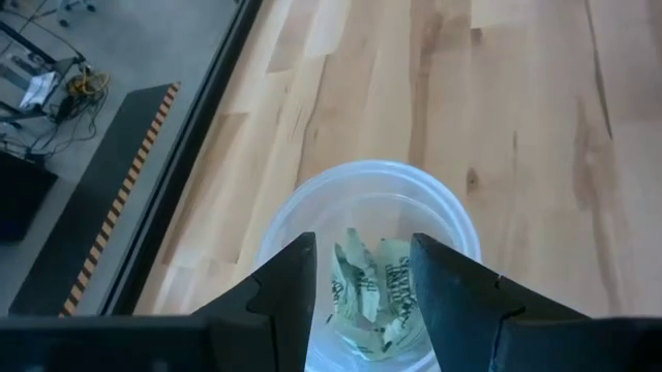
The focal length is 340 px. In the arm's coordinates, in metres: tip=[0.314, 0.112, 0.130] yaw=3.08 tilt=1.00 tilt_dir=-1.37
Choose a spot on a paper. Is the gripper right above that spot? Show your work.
Paper: pixel (378, 319)
Going straight down, the gripper lands at: (426, 326)
Gap right in the picture: about -0.022 m
Gap up in the picture: about 0.000 m
Picture right, in the arm's axes = (cos(yaw), sin(yaw)) = (cos(3.08), sin(3.08)) = (-0.998, 0.062)
Picture up, in the arm's axes = (-sin(yaw), cos(yaw)) = (-0.062, -0.998)
Move = gap right * picture right + gap up * picture up = -0.022 * (-0.998, 0.062) + 0.000 * (-0.062, -0.998) = (0.022, -0.001) m
Goal = tip + move = (0.314, 0.112) + (0.022, -0.001) = (0.336, 0.111) m
Length of the move = sqrt(0.022^2 + (-0.001)^2) = 0.022 m
Lined up (within 0.02 m)? 0.022 >= 0.02, so no
